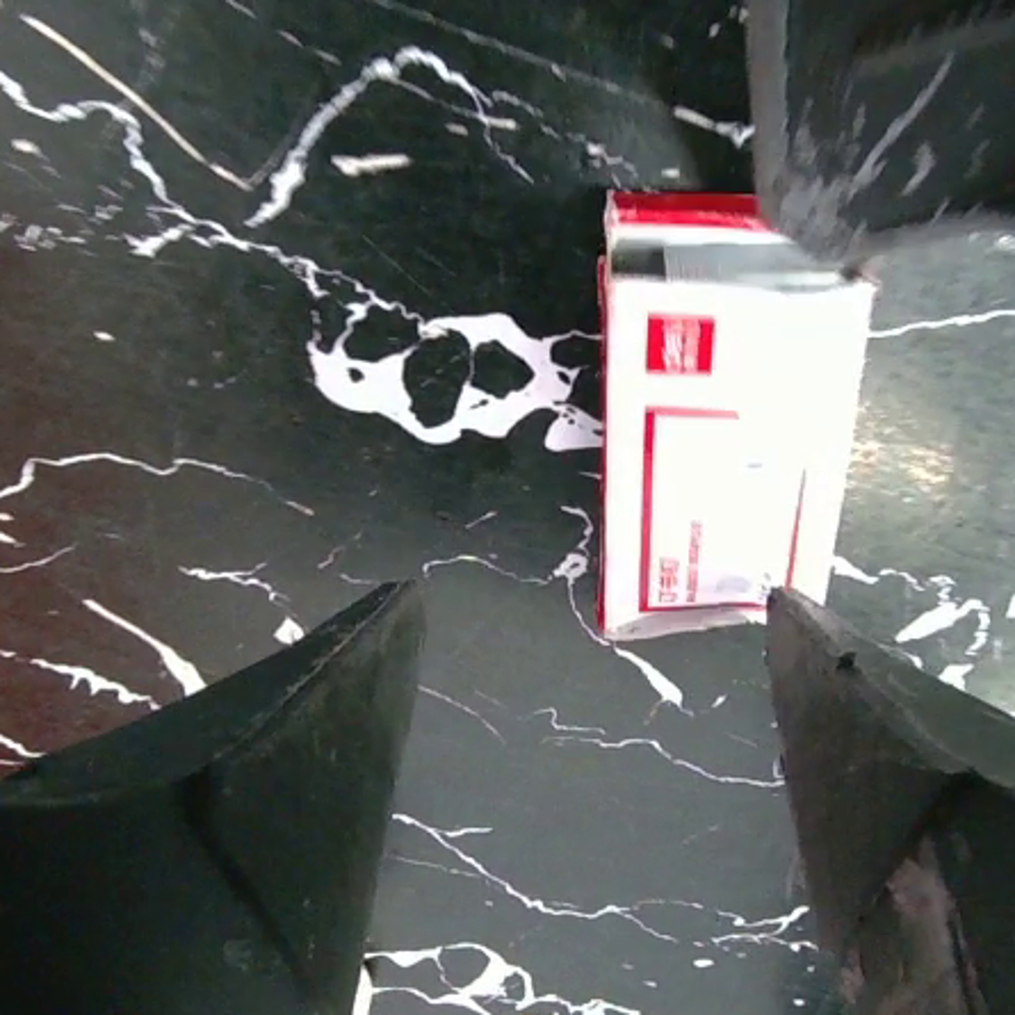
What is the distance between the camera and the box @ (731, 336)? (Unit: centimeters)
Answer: 13 centimeters
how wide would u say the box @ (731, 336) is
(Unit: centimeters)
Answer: 4 centimeters
